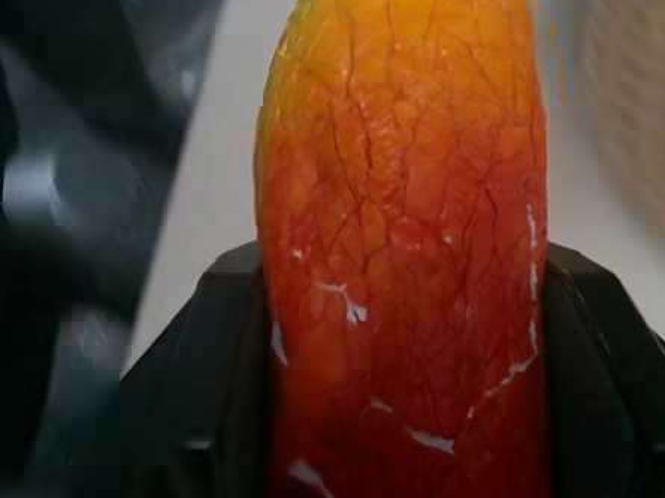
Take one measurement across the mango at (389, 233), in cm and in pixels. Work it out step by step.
Actual span ≈ 3.7 cm
Edges: (259, 237), (546, 230)
Span in pixels = √((546 - 259)² + (237 - 230)²) = 287 px
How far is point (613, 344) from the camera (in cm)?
6.2
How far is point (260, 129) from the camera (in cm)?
8.3
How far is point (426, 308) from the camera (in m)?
0.065
